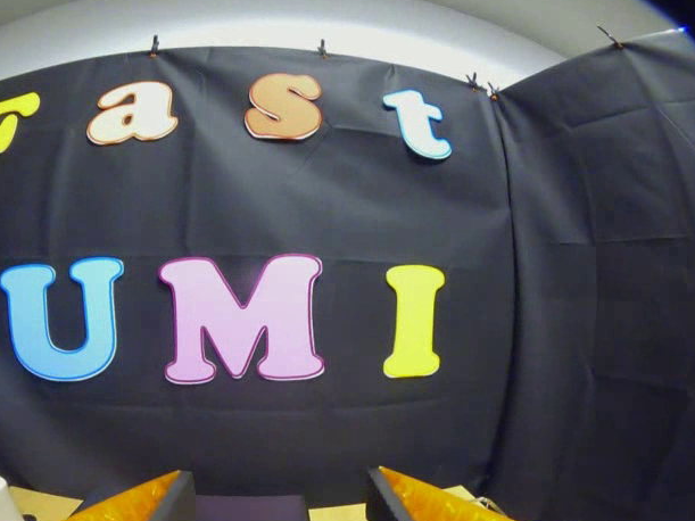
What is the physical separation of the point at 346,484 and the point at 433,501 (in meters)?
0.902

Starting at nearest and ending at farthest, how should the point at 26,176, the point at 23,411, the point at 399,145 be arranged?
the point at 23,411 < the point at 26,176 < the point at 399,145

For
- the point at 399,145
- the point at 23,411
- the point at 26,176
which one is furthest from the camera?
the point at 399,145

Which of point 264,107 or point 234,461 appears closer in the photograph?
point 234,461

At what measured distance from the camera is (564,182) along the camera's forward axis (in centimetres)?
91.4

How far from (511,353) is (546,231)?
423 mm

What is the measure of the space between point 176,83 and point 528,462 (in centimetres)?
157.1

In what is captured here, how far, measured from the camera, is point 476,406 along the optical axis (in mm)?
963

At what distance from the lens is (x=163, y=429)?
2.298ft

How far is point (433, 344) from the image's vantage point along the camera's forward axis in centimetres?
94.8

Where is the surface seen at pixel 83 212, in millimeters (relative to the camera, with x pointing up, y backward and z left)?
(167, -738, 622)

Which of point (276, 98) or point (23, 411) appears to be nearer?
point (23, 411)

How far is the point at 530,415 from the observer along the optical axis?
0.882 meters

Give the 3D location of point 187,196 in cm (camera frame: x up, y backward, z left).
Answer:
(18.9, -82.3, 37.0)

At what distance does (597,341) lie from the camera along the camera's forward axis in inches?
30.00

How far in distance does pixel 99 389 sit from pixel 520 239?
1.229 metres

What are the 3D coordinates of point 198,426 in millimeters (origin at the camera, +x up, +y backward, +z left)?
(-434, -729, 338)

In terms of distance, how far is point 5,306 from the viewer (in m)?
0.628

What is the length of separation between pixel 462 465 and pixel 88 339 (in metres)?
1.107

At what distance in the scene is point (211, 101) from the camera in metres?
0.878

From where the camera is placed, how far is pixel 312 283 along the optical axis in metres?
0.874

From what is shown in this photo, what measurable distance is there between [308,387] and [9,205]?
0.966m
